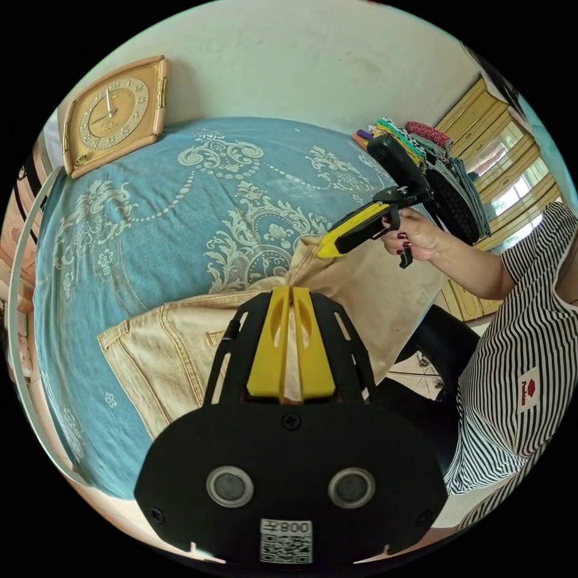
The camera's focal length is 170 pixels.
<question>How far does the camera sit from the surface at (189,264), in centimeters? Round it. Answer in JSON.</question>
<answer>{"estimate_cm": 28}</answer>
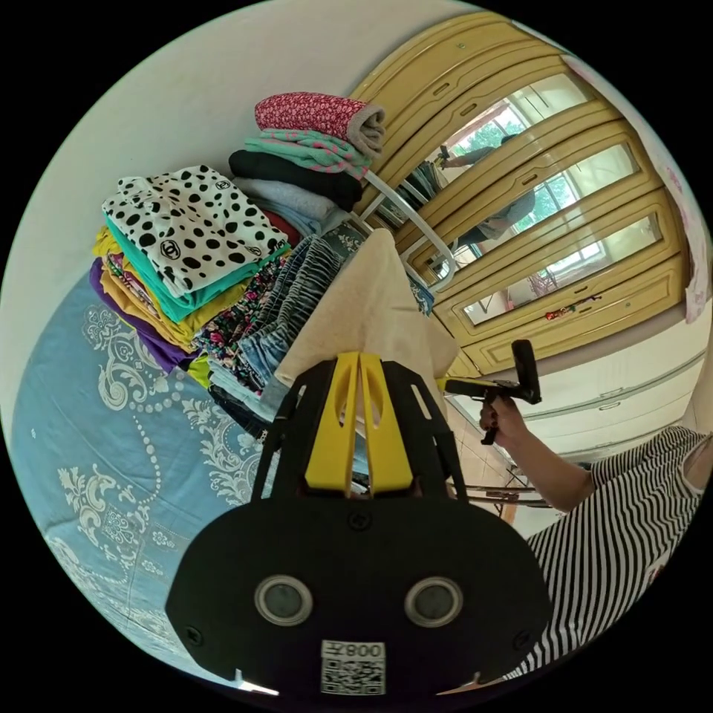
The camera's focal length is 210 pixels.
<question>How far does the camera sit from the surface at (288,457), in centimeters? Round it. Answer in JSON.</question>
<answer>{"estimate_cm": 7}</answer>
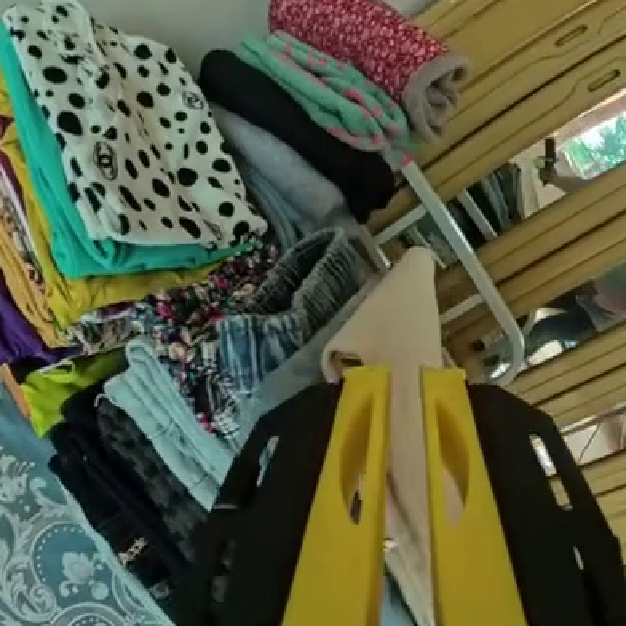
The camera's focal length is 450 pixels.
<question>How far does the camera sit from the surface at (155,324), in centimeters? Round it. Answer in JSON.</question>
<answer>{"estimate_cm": 35}</answer>
